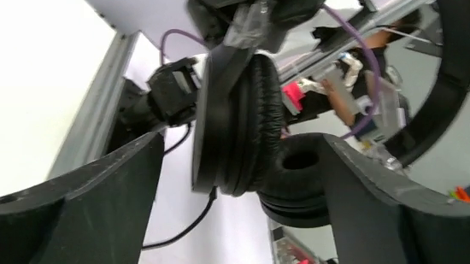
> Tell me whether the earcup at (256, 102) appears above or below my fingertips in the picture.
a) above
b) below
a) above
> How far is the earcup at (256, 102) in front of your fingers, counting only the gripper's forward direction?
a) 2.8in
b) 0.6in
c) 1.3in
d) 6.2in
c) 1.3in
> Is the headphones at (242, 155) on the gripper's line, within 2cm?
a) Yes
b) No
b) No
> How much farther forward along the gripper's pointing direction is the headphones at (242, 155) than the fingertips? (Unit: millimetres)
13mm
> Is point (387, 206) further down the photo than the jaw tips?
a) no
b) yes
b) yes
